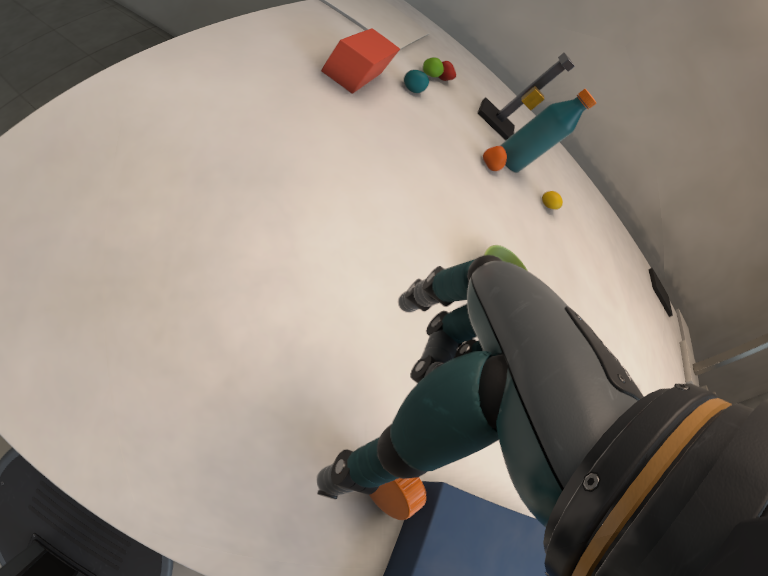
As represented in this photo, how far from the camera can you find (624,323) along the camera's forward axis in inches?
28.62

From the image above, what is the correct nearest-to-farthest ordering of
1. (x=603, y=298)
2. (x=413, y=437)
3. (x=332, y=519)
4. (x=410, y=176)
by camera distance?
(x=413, y=437) → (x=332, y=519) → (x=410, y=176) → (x=603, y=298)

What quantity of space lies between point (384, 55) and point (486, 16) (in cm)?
81.4

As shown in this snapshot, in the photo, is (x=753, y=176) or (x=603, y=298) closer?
(x=603, y=298)

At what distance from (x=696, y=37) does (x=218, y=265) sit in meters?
1.458

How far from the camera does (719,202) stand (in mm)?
985

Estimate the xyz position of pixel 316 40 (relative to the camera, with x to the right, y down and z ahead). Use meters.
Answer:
(-0.109, -0.399, 0.474)

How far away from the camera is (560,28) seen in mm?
851

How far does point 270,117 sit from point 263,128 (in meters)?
0.023

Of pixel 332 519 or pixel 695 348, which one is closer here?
pixel 332 519

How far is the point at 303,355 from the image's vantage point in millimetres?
274

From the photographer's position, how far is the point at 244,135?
324mm

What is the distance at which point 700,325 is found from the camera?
143.9 cm

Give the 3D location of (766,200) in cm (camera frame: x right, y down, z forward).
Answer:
(161.3, -36.9, 84.6)

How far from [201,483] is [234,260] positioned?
172mm

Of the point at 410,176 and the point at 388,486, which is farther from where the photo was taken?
the point at 410,176

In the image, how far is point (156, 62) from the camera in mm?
292

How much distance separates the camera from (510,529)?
270 millimetres

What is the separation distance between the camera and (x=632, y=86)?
88.1cm

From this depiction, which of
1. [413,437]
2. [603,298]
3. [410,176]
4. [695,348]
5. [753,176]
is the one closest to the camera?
[413,437]

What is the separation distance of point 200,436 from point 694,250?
6.051ft

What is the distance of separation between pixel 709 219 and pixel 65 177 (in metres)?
1.873

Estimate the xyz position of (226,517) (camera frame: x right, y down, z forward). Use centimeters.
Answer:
(-10.6, 15.5, 19.1)
